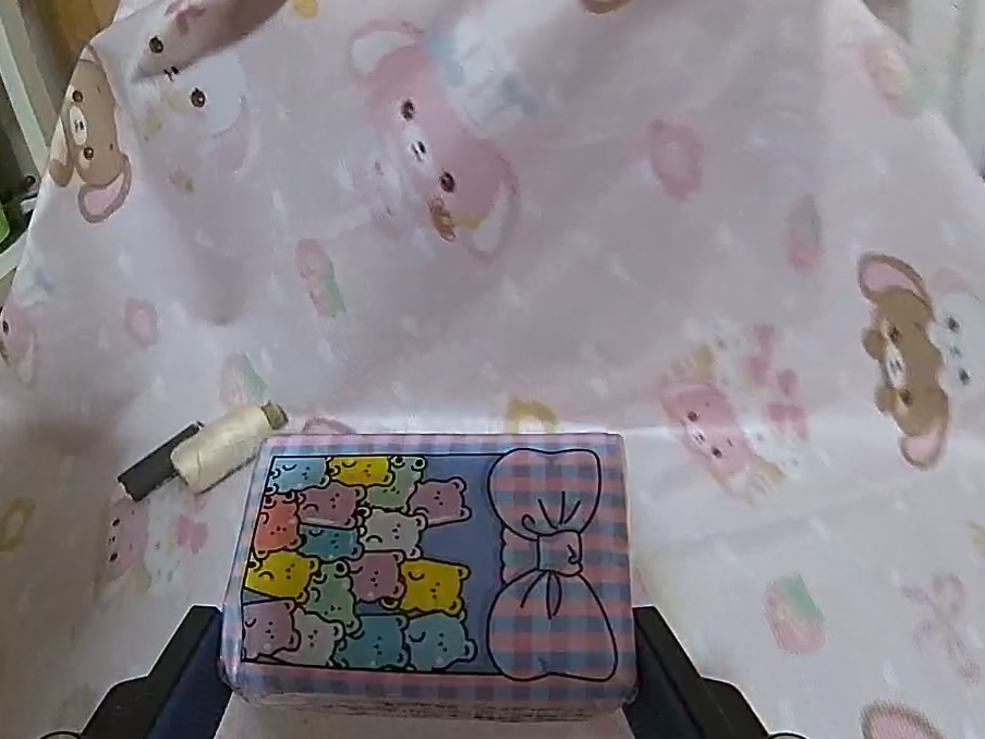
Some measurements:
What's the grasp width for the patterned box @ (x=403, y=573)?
3 in.
